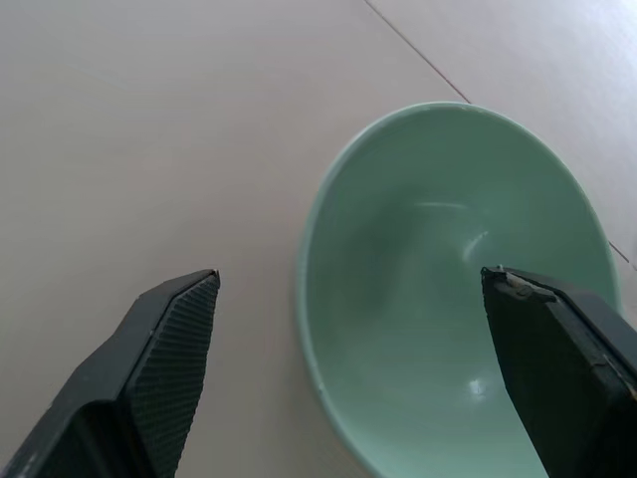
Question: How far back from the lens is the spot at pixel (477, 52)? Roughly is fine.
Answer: It's about 249 millimetres away.

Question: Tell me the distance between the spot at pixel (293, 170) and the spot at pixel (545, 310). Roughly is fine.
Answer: Roughly 127 millimetres.

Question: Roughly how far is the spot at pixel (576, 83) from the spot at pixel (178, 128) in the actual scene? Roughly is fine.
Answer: Approximately 282 millimetres.

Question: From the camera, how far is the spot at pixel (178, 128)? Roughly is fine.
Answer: It's 165 millimetres away.

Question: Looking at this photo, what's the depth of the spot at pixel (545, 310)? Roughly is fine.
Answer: The depth is 71 millimetres.

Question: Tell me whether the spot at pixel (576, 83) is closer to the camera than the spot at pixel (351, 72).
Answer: Nope.

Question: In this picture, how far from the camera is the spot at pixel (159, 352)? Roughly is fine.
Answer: Roughly 65 millimetres from the viewpoint.

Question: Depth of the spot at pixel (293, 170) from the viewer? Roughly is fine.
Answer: It's roughly 179 millimetres from the lens.

